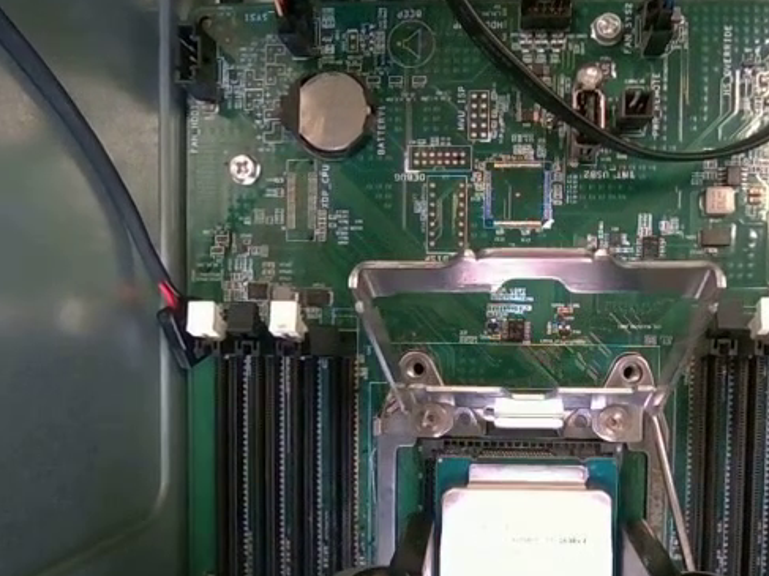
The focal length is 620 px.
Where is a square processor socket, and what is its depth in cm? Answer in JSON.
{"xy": [528, 546], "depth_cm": 13.9}
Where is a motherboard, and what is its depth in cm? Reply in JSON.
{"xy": [367, 155], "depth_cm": 16.4}
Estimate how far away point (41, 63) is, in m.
0.114
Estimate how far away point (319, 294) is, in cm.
16.6
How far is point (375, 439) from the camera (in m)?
0.166
